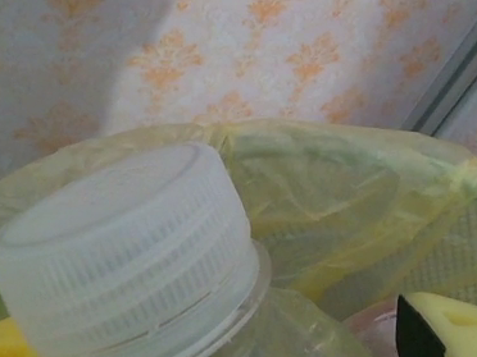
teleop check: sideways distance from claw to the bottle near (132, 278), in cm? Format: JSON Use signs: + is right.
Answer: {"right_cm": -1.5}
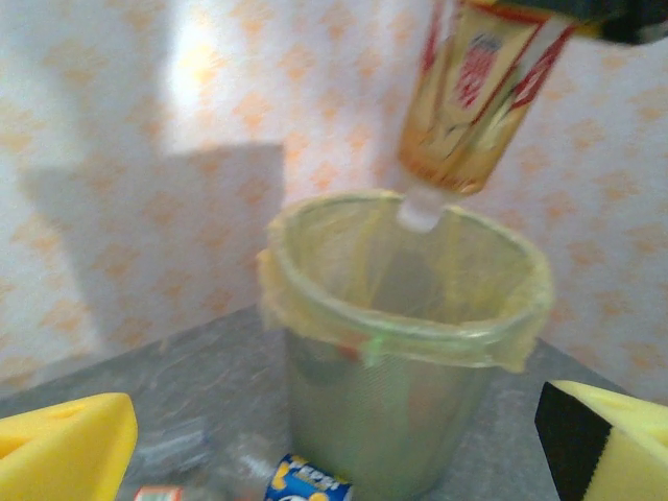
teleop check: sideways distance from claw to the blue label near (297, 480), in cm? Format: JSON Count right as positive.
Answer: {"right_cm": -3.6}
